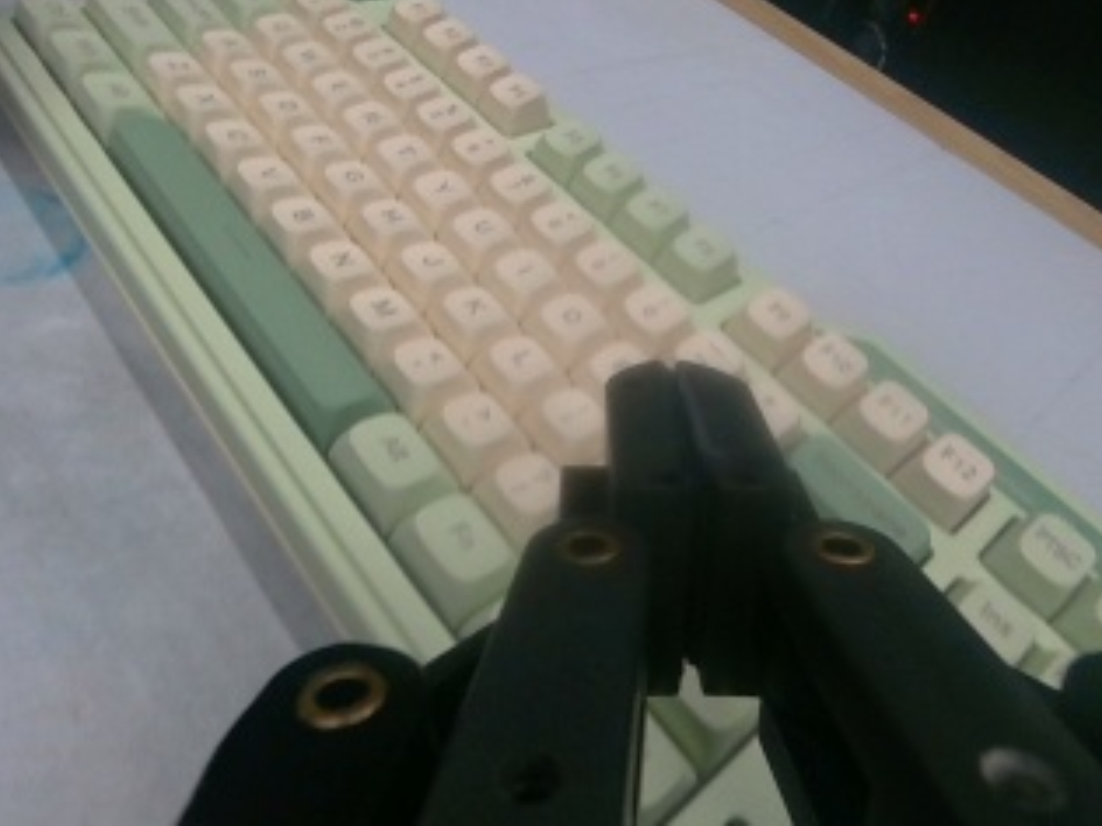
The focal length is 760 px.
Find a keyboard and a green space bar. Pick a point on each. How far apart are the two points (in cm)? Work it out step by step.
Keyboard: at (400, 257), depth ≈ 18.5 cm
Green space bar: at (327, 390), depth ≈ 15.6 cm
Difference in the image plane ≈ 3.4 cm
Depth difference = 18.5 - 15.6 = 2.9 cm
Total distance = √(difference in the image plane² + depth difference²) = √(3.4² + 2.9²) = 4.5 cm
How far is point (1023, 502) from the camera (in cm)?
18.2
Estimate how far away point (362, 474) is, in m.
0.147
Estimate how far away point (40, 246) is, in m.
0.198
